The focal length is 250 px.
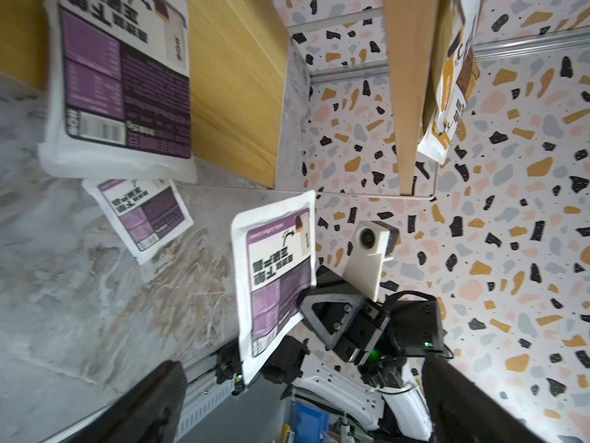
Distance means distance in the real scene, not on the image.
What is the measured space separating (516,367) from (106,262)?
0.94 metres

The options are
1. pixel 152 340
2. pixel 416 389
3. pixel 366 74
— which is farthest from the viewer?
pixel 366 74

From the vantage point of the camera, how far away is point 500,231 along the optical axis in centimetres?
67.0

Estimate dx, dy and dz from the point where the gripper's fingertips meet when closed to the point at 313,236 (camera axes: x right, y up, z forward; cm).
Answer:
(1.4, 4.1, 12.9)

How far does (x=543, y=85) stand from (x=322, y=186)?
0.63 meters

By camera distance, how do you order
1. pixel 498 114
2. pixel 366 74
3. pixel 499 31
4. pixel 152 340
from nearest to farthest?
1. pixel 152 340
2. pixel 499 31
3. pixel 498 114
4. pixel 366 74

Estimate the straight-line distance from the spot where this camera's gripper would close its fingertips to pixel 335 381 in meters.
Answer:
0.50

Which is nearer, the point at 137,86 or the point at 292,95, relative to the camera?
the point at 137,86

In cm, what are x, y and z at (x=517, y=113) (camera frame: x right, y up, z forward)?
(59.9, 27.1, 65.6)

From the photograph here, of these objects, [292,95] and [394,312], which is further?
[292,95]

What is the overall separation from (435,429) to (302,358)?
0.49 metres

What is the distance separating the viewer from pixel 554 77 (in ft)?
2.05

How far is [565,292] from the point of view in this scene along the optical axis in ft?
2.00

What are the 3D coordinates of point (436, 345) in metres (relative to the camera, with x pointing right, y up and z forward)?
(0.170, -0.139, 0.286)

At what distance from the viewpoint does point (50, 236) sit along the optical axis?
0.851 feet

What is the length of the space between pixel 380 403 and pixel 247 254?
0.52m

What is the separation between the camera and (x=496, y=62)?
67.1 cm

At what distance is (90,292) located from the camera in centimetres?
29.6

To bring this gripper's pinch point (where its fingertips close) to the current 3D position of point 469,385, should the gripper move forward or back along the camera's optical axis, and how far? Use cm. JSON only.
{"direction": "back", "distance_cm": 2.2}

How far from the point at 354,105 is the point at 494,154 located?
43.0 cm

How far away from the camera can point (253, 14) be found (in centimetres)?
25.7

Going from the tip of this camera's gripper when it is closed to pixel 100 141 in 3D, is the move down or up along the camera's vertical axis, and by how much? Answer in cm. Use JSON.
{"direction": "up", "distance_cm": 9.5}

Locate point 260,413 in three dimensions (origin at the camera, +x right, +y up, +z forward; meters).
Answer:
(-0.097, -0.518, 0.702)

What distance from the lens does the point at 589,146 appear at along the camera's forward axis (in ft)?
1.97

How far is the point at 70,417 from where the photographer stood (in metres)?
0.29

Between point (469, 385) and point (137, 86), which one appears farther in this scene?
point (137, 86)

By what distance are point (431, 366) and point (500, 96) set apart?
0.86m
